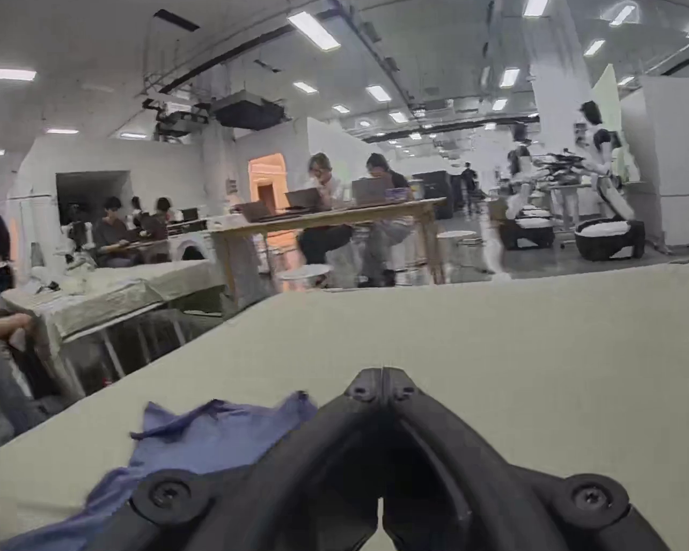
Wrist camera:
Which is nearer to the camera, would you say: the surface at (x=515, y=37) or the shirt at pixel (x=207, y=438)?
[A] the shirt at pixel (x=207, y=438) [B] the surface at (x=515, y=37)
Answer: A
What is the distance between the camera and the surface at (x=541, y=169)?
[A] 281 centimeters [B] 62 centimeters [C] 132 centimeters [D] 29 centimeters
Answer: A
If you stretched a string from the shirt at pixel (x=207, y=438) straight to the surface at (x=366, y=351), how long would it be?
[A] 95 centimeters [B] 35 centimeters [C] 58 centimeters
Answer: B
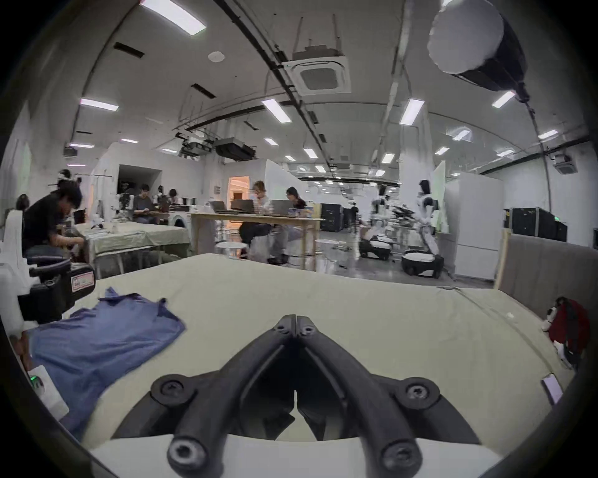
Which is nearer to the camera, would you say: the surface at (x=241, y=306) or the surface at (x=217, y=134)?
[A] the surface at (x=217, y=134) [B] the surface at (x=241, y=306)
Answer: B
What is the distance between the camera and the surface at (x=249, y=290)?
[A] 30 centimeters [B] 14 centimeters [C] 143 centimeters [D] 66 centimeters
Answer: D
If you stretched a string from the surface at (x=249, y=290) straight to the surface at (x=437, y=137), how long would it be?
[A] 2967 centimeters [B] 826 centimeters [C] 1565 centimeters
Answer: B
